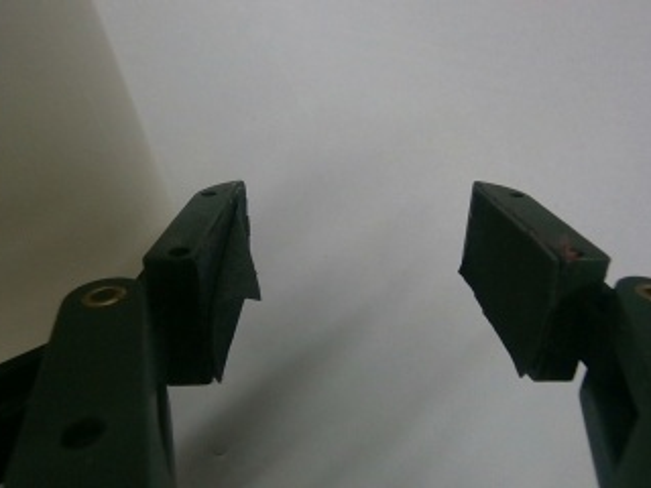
[INFO] closer one (point [210, 23], point [186, 440]): point [186, 440]
[INFO] sensor-to-point [590, 271] distance: 75 mm
[INFO] depth reading for point [198, 354]: 82 mm
[INFO] point [155, 23] distance from viewpoint: 186 mm
[INFO] depth reading for point [491, 245]: 98 mm
[INFO] true distance point [491, 245] to point [186, 440]: 99 mm
[INFO] lens-to-point [302, 169] distance: 166 mm
